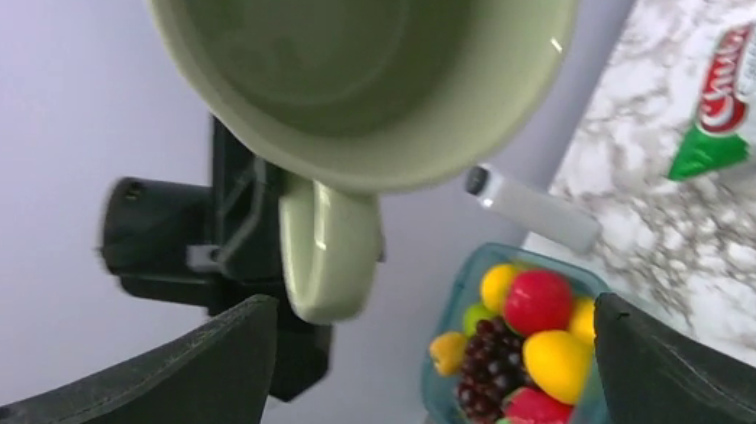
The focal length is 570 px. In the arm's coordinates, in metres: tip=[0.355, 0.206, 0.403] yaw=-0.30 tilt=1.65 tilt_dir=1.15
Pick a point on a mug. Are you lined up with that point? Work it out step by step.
Mug: pixel (371, 28)
Spot straight below the gripper: (434, 305)
Offset right in the image ≈ 0.025 m (as if seen from straight overhead; perspective puts the point's pixel left of the landing spot)
Offset up in the image ≈ 0.074 m
Image right, in the arm's axes = (cos(yaw), sin(yaw)) = (cos(-0.30), sin(-0.30)) = (0.955, -0.296)
Image up, in the arm's axes = (-sin(yaw), cos(yaw)) = (0.296, 0.955)
Move = offset right × image right + offset up × image up = 0.025 × (0.955, -0.296) + 0.074 × (0.296, 0.955) = (0.046, 0.063) m
New position = tip + move = (0.355, 0.206) + (0.046, 0.063) = (0.401, 0.269) m
Length of the move = √(0.046² + 0.063²) = 0.078 m
Lined up (within 0.02 m)? 0.078 ≥ 0.02, so no
